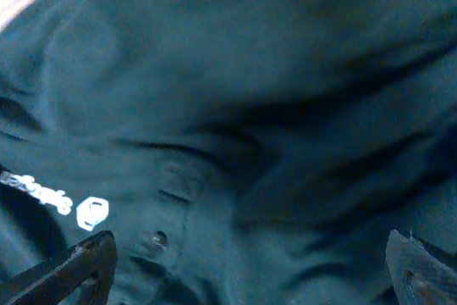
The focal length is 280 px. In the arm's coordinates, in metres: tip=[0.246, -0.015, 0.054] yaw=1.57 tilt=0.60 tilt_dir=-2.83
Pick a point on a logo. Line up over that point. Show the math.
Logo: at (92, 210)
Where the gripper would land: (272, 227)
Offset right in the image ≈ -0.122 m
Offset up in the image ≈ 0.007 m
Image right, in the arm's axes = (cos(yaw), sin(yaw)) = (cos(1.57), sin(1.57)) = (0.001, 1.000)
Image up, in the arm's axes = (-sin(yaw), cos(yaw)) = (-1.000, 0.001)
Move = offset right × image right + offset up × image up = -0.122 × (0.001, 1.000) + 0.007 × (-1.000, 0.001) = (-0.007, -0.122) m
Goal = tip + move = (0.246, -0.015) + (-0.007, -0.122) = (0.239, -0.137) m
Distance to move = √((-0.007)² + (-0.122)²) = 0.122 m
Lined up before the move (within 0.02 m)? 0.122 ≥ 0.02, so no
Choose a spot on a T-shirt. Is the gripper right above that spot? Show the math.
T-shirt: at (248, 132)
Where the gripper would land: (272, 227)
Offset right in the image ≈ -0.015 m
Offset up in the image ≈ 0.056 m
Image right, in the arm's axes = (cos(yaw), sin(yaw)) = (cos(1.57), sin(1.57)) = (0.001, 1.000)
Image up, in the arm's axes = (-sin(yaw), cos(yaw)) = (-1.000, 0.001)
Move = offset right × image right + offset up × image up = -0.015 × (0.001, 1.000) + 0.056 × (-1.000, 0.001) = (-0.056, -0.015) m
Goal = tip + move = (0.246, -0.015) + (-0.056, -0.015) = (0.190, -0.030) m
Distance to move = √((-0.056)² + (-0.015)²) = 0.058 m
Lined up (within 0.02 m)? 0.058 ≥ 0.02, so no
